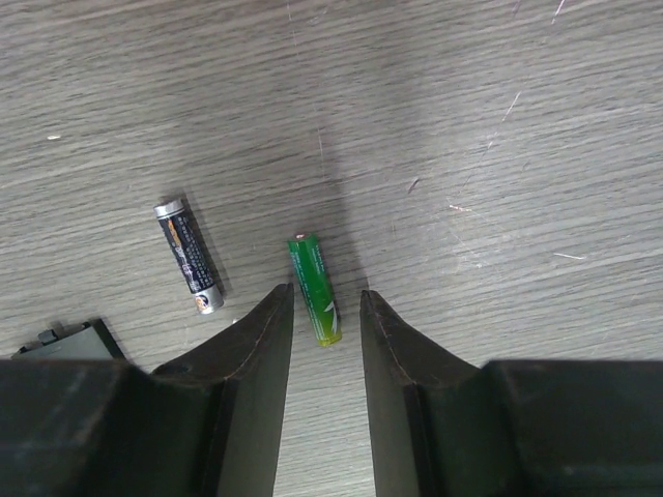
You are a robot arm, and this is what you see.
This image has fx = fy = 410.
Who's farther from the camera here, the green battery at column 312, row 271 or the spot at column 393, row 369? The green battery at column 312, row 271 sits farther back.
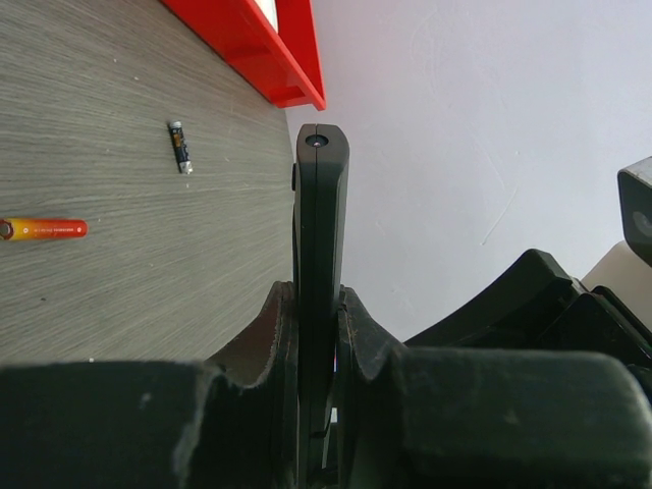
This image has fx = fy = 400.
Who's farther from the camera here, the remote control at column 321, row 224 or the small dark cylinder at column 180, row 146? The small dark cylinder sits farther back.
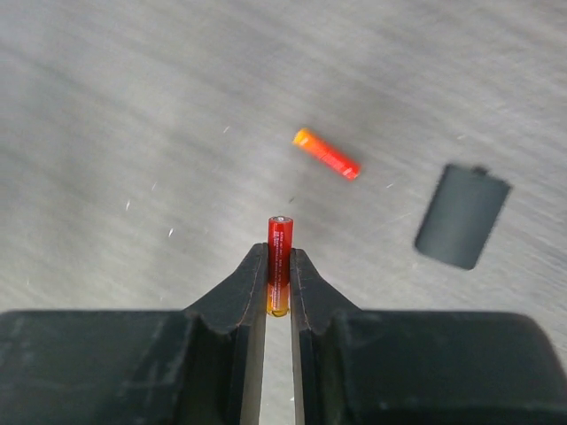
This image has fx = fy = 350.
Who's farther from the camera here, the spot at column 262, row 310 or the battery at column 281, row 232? The battery at column 281, row 232 sits farther back.
